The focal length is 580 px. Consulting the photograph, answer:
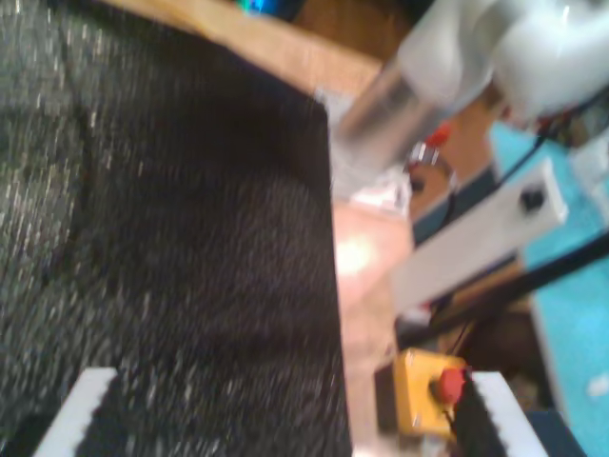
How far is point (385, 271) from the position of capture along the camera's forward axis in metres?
0.658

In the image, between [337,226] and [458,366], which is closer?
[458,366]

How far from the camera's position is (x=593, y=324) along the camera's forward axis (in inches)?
31.22

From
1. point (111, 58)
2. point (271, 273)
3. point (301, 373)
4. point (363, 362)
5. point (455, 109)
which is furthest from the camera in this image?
point (455, 109)

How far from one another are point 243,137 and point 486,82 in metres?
0.263

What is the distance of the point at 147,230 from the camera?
0.449 m

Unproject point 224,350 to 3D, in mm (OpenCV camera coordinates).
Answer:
(-60, 86, 425)

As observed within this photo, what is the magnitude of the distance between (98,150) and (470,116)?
1.986 m

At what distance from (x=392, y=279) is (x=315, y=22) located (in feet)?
5.434

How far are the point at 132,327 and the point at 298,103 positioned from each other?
325 mm

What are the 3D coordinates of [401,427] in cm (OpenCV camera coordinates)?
(8.5, 17.3, 52.1)

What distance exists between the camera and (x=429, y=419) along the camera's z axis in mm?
520

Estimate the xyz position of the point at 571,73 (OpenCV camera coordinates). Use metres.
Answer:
(0.228, -0.136, 0.502)

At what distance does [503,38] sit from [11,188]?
424mm

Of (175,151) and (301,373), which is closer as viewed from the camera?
(301,373)

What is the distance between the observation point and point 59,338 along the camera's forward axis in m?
0.374

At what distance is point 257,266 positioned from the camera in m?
0.483

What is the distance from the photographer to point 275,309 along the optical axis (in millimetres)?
468

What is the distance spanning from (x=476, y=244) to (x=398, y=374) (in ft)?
0.467

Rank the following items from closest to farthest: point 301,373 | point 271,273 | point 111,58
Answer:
point 301,373, point 271,273, point 111,58

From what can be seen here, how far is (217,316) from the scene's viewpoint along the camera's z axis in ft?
1.436

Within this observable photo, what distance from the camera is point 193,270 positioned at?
17.69 inches

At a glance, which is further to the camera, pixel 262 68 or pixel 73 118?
pixel 262 68
